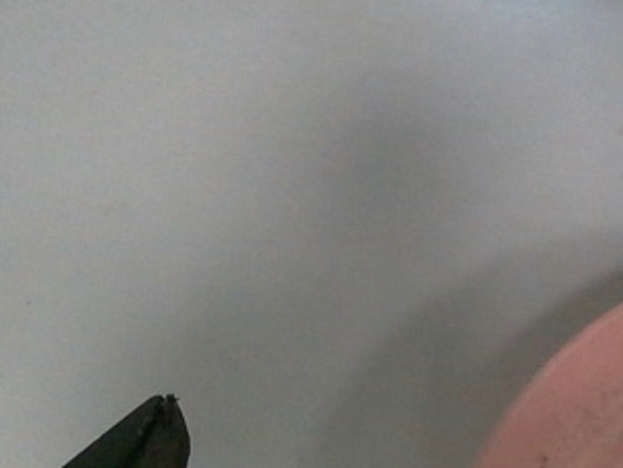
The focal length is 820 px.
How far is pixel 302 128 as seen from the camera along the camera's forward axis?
28.0 cm

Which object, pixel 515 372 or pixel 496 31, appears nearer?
pixel 515 372

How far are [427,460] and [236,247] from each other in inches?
3.47

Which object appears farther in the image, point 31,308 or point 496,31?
point 496,31

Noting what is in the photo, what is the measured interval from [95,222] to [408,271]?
0.100 metres

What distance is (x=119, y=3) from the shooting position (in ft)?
1.012

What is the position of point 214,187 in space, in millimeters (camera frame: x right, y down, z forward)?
(-31, -15, 272)

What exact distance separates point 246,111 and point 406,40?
6.3cm

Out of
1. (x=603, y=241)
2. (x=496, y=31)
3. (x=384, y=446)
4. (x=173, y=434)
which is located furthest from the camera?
(x=496, y=31)

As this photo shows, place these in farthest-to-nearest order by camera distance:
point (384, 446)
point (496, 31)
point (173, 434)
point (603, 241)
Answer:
point (496, 31), point (603, 241), point (384, 446), point (173, 434)

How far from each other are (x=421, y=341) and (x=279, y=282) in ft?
0.155

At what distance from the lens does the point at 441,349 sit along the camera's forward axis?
242 mm

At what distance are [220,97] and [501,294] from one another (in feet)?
0.385

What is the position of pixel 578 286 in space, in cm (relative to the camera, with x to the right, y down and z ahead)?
(8.3, 1.6, 24.7)

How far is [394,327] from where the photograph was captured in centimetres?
24.6

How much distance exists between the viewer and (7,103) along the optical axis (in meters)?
0.292

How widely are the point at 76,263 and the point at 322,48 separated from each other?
4.38 inches

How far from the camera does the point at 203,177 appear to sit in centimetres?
27.4

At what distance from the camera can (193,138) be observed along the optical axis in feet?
0.923

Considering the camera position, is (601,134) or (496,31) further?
(496,31)

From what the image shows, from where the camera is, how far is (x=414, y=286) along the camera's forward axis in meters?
0.252

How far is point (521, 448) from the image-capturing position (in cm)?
20.6

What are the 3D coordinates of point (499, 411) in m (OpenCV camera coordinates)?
(0.054, 0.051, 0.232)
